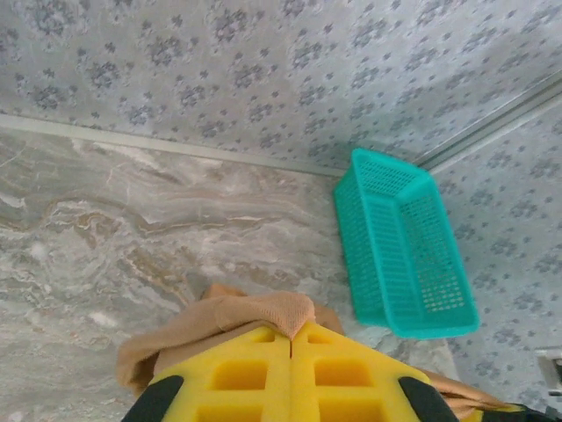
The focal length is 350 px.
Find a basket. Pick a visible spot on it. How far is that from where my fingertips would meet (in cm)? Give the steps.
Where the fingertips would meet: at (290, 341), depth: about 9.3 cm
Basket: at (405, 245), depth: about 78.9 cm
Ahead = object depth - fingertip depth = 78.9 - 9.3 = 69.6 cm
Right of the fingertips: about 27.4 cm
Down from the fingertips: about 4.3 cm
Total distance = sqrt(ahead^2 + right^2 + down^2) = sqrt(69.6^2 + 27.4^2 + 4.3^2) = 74.9 cm
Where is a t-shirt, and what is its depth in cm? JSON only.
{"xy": [290, 313], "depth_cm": 8.7}
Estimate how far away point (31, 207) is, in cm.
41.6
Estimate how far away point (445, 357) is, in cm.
72.1
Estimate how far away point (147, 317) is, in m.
0.438
